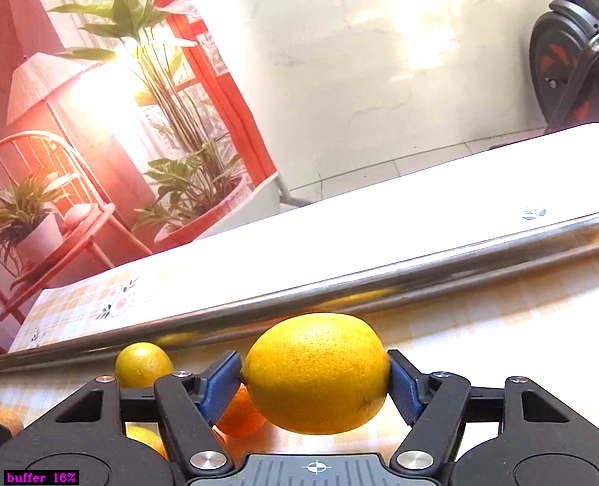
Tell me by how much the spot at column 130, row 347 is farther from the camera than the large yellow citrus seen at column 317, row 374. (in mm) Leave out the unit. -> 118
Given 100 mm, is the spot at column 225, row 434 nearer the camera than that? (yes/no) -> No
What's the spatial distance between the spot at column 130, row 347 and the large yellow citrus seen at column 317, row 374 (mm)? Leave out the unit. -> 178
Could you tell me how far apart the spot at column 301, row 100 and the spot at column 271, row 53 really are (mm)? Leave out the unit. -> 211
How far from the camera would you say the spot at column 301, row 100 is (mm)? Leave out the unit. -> 1200
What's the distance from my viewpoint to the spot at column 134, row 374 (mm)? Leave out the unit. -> 215
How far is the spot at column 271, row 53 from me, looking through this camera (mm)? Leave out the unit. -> 1091
